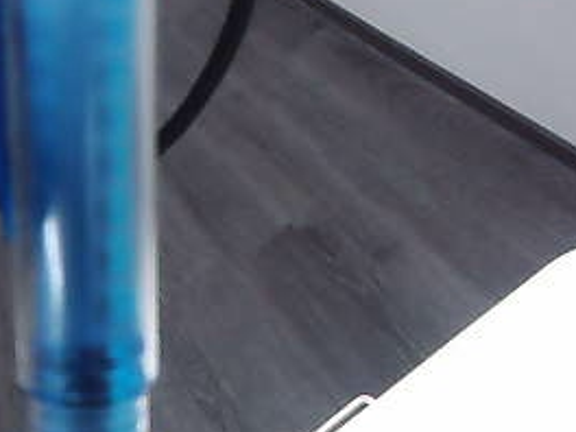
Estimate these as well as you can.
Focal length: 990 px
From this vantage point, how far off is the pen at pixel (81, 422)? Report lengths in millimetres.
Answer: Approximately 87 millimetres.
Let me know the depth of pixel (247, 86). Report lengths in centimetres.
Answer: 245.6 centimetres, roughly.
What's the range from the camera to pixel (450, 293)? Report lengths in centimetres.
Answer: Depth: 167.1 centimetres.
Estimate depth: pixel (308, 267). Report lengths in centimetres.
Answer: 189.1 centimetres.
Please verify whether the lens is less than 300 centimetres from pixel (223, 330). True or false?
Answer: True.
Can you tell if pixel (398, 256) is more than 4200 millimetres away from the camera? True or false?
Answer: False.
